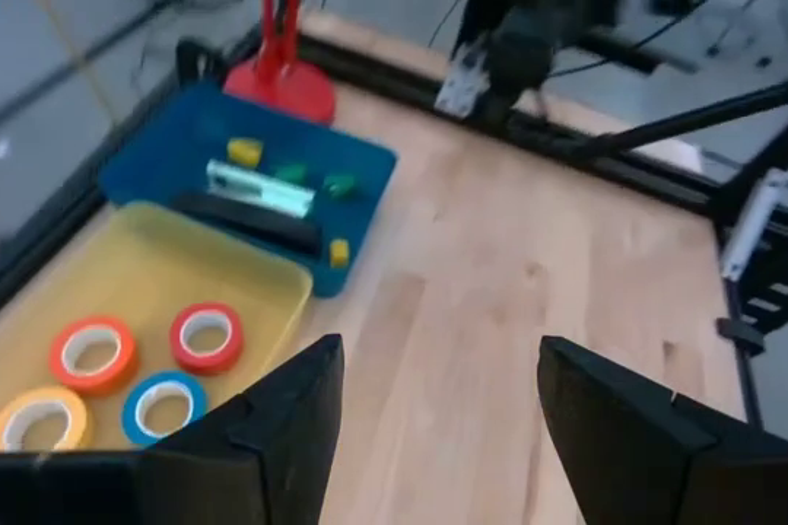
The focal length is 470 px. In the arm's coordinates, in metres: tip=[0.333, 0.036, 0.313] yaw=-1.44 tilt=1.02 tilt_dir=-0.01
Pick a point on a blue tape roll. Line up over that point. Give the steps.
Blue tape roll: at (167, 384)
Going straight down, the gripper lands: below the picture
Gap right in the picture ≈ -0.130 m
Gap up in the picture ≈ 0.104 m
Picture right, in the arm's axes = (cos(yaw), sin(yaw)) = (cos(-1.44), sin(-1.44)) = (0.130, -0.991)
Picture up, in the arm's axes = (-sin(yaw), cos(yaw)) = (0.991, 0.130)
Move = gap right × picture right + gap up × picture up = -0.130 × (0.130, -0.991) + 0.104 × (0.991, 0.130) = (0.086, 0.142) m
Goal = tip + move = (0.333, 0.036) + (0.086, 0.142) = (0.419, 0.178) m
Length of the move = √(0.086² + 0.142²) = 0.166 m
Lined up before moving (within 0.02 m)? 0.166 ≥ 0.02, so no
